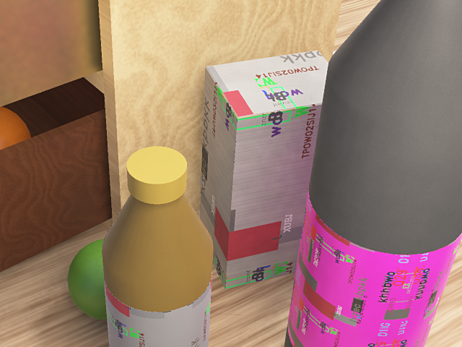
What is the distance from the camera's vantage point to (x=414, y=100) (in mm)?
332

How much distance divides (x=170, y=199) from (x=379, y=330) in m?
0.14

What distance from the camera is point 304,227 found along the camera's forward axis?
1.398 feet

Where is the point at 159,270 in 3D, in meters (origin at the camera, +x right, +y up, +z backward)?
(-0.037, -0.049, -0.385)

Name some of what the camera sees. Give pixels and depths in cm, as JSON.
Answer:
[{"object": "box", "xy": [259, 161], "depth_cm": 49.3}]

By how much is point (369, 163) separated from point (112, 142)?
0.23 meters

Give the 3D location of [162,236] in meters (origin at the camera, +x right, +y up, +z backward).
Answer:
(-0.035, -0.032, -0.381)

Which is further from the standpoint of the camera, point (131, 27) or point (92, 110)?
point (92, 110)

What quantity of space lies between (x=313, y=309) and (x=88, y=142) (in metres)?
0.21

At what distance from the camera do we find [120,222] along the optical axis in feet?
1.28

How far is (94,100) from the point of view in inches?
23.94

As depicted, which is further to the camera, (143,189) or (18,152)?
(18,152)

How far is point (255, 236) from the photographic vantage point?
537mm

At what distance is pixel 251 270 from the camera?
1.836ft

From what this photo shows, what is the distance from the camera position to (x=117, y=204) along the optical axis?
567mm

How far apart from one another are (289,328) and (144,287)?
0.432 ft

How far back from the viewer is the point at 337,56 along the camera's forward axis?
1.202ft

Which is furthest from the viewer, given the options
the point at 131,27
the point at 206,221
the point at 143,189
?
the point at 206,221
